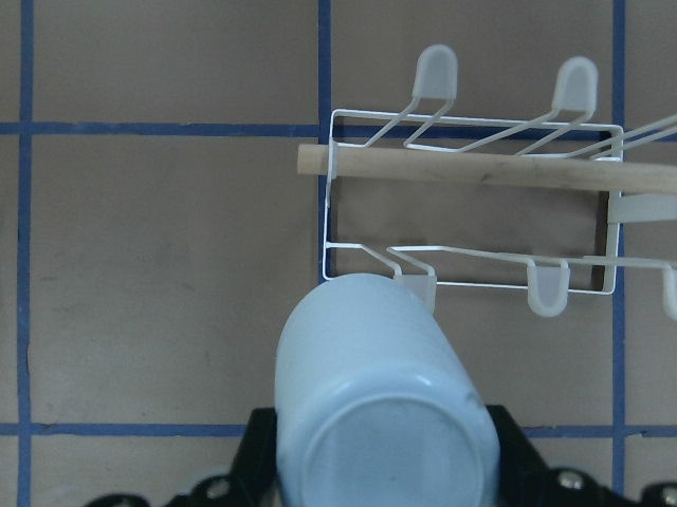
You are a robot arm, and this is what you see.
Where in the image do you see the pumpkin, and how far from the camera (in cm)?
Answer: I can't see the pumpkin here.
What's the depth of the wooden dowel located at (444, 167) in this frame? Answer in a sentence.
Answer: The wooden dowel located at (444, 167) has a depth from the camera of 21.9 cm.
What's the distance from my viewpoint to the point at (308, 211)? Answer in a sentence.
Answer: By my estimate, the point at (308, 211) is 39.2 cm from the camera.
